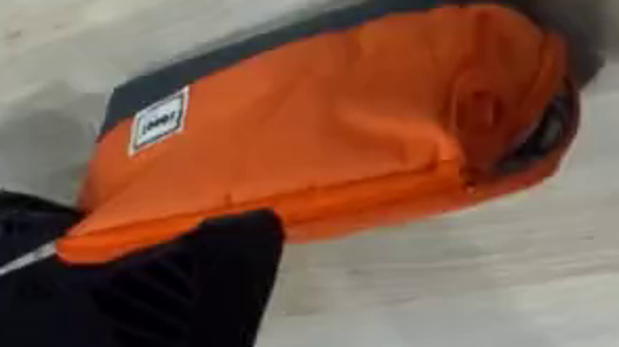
How far is the bag at pixel [329, 123] from me, looking through this camera?
Options: 0.269 m | 0.145 m | 0.078 m | 0.500 m

0.269 m

Tell me the distance between the camera and the surface at [335, 335].
Options: 0.250 m | 0.438 m

0.438 m

Compute the depth of the surface at [390, 257] in camera coordinates.
Options: 0.854 m | 0.579 m | 0.393 m

0.393 m

Depth ordering question: the surface at [426, 91] in front of the surface at [592, 74] relative to the camera?
Options: Yes | No

Yes

At what distance from the camera does the surface at [434, 156] appear?
Options: 0.459 m | 0.136 m | 0.250 m | 0.844 m

0.250 m

How far does the surface at [371, 53] lie from the point of view of this shot?
Options: 0.158 m | 0.090 m | 0.279 m

0.279 m

